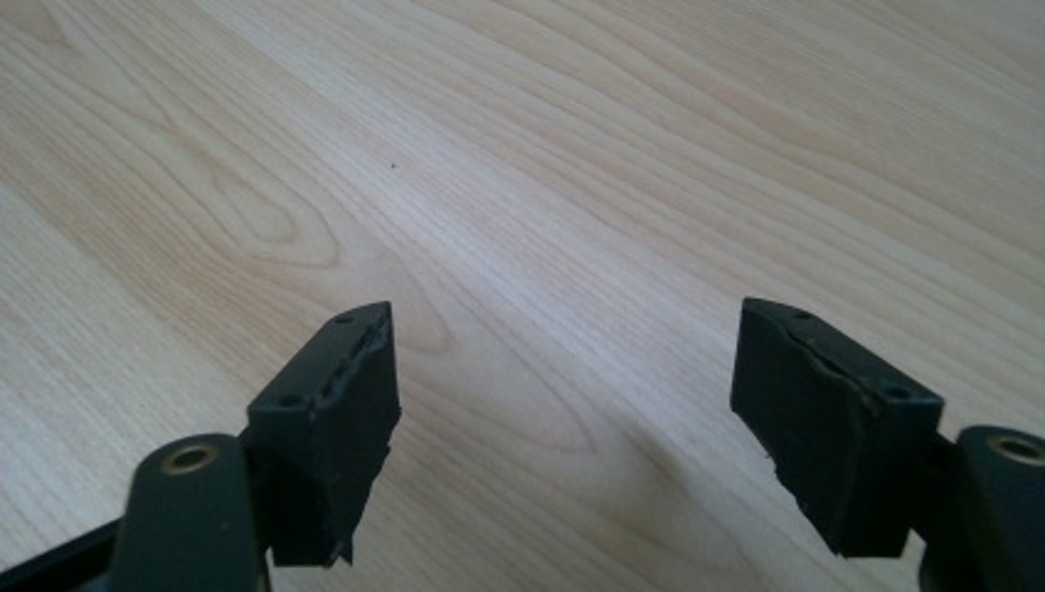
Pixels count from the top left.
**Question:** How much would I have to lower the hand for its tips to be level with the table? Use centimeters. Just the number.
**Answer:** 1.6

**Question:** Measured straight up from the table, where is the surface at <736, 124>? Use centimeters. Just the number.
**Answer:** 0.0

